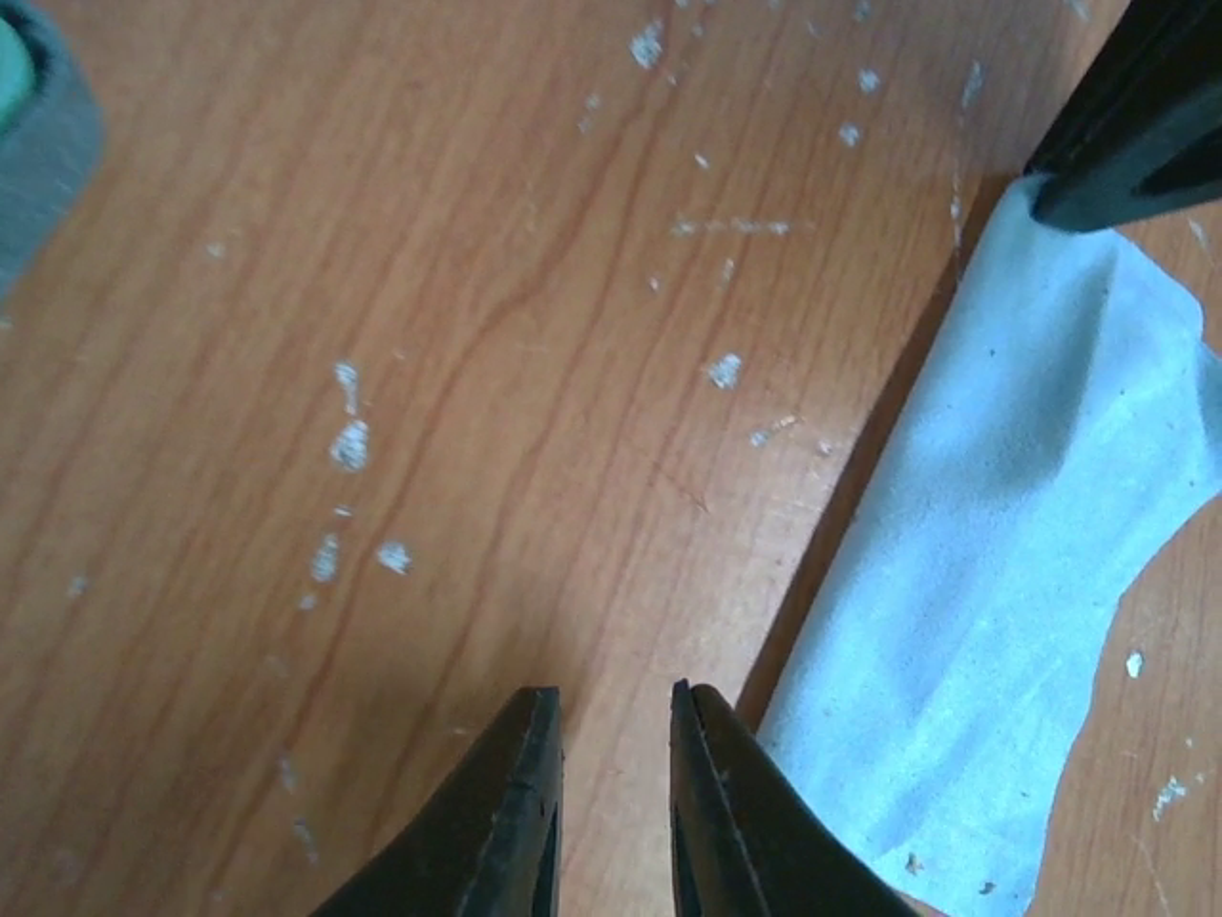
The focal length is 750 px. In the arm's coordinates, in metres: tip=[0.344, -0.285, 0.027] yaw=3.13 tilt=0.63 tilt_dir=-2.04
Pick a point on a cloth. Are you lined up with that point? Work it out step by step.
Cloth: at (1054, 447)
Going straight down, the gripper lands at: (581, 709)
Offset right in the picture ≈ 0.088 m
Offset up in the picture ≈ 0.041 m
Picture right, in the arm's axes = (cos(yaw), sin(yaw)) = (cos(3.13), sin(3.13)) = (-1.000, 0.012)
Picture up, in the arm's axes = (-sin(yaw), cos(yaw)) = (-0.012, -1.000)
Move = offset right × picture right + offset up × picture up = 0.088 × (-1.000, 0.012) + 0.041 × (-0.012, -1.000) = (-0.088, -0.040) m
Goal = tip + move = (0.344, -0.285) + (-0.088, -0.040) = (0.256, -0.325) m
Length of the move = √((-0.088)² + (-0.040)²) = 0.097 m
Lined up (within 0.02 m)? 0.097 ≥ 0.02, so no
